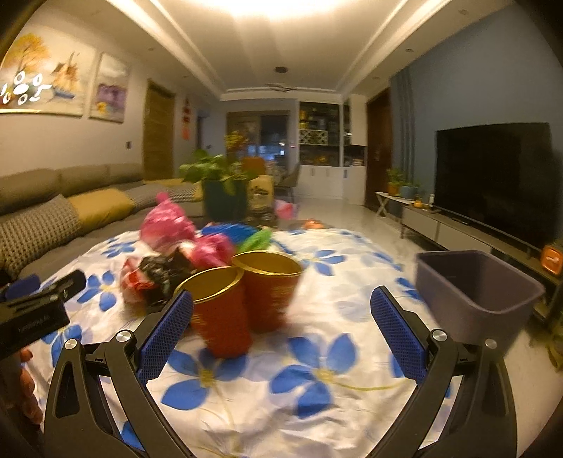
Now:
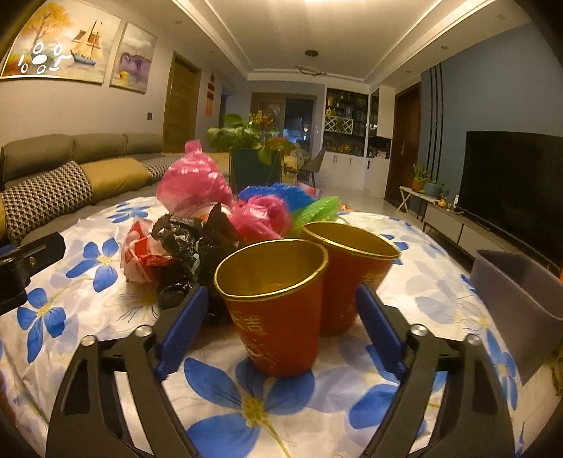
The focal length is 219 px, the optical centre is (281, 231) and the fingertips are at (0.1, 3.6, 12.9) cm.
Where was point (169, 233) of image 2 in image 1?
[149, 268]
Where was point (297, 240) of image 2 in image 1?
[230, 267]
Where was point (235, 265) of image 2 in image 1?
[189, 286]
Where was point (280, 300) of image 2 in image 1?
[206, 305]
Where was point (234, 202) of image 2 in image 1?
[197, 238]
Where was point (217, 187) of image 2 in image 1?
[182, 229]
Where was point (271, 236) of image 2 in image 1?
[216, 264]
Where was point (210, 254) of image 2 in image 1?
[175, 280]
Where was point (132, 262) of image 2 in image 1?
[128, 288]
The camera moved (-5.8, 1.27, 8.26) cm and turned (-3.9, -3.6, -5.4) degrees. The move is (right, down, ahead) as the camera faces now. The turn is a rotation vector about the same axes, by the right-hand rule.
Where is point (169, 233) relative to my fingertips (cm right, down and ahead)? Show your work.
Same point in image 1: (149, 268)
Lens distortion: too large to triangulate
Estimated depth ≈ 14.0 cm
Right of the camera ≈ -7.9 cm
Down from the camera ≈ 0.2 cm
From the fingertips = (right, down, depth) - fingertips = (-7.9, 0.2, 14.0) - (0.1, 3.6, 12.9) = (-8.0, -3.4, 1.1) cm
Would closing now pinch that exact spot? no
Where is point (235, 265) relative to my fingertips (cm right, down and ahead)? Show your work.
Same point in image 1: (189, 286)
Lens distortion: too large to triangulate
Estimated depth ≈ 14.0 cm
Right of the camera = (x - centre x) · depth / focal length = (235 - 281) · 14.0 / 219 = -2.9 cm
Down from the camera = (y - centre y) · depth / focal length = (265 - 231) · 14.0 / 219 = 2.2 cm
From the fingertips = (right, down, depth) - fingertips = (-2.9, 2.2, 14.0) - (0.1, 3.6, 12.9) = (-3.0, -1.4, 1.1) cm
Would closing now pinch that exact spot? maybe
